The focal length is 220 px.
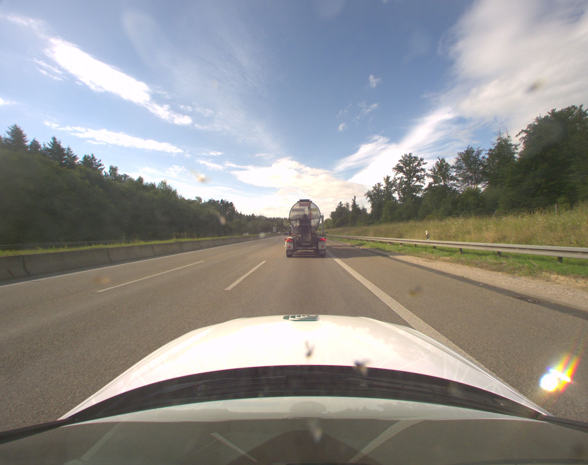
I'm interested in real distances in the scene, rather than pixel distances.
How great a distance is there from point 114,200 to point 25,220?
1228cm

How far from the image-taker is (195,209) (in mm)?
66975

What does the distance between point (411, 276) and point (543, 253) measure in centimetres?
414

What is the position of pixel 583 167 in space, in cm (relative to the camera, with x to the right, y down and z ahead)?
(3736, -815, 2877)

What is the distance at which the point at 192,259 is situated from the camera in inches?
516

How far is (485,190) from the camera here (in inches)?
1803

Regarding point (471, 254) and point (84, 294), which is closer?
point (84, 294)

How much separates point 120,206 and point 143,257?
31.3m

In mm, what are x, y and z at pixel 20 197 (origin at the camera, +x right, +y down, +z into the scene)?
(-30242, -3668, 24010)

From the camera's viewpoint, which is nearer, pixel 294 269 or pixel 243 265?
pixel 294 269

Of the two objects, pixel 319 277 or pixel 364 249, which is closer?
pixel 319 277

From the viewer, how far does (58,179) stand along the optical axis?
95.4 feet

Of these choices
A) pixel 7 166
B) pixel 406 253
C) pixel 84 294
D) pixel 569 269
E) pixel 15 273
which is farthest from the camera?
pixel 7 166

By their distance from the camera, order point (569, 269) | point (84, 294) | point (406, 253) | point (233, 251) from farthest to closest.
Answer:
point (233, 251) → point (406, 253) → point (569, 269) → point (84, 294)

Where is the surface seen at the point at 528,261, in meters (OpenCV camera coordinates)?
(7.56, 1.00, 7.22)

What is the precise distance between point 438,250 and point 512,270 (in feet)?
16.9

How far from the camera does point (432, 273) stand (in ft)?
25.2

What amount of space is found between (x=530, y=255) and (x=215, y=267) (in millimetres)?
12900

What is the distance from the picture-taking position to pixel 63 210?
93.6 ft

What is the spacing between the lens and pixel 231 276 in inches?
299

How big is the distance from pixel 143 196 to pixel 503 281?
2129 inches

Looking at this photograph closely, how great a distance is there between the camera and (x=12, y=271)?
25.9 feet

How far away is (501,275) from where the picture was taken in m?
7.20
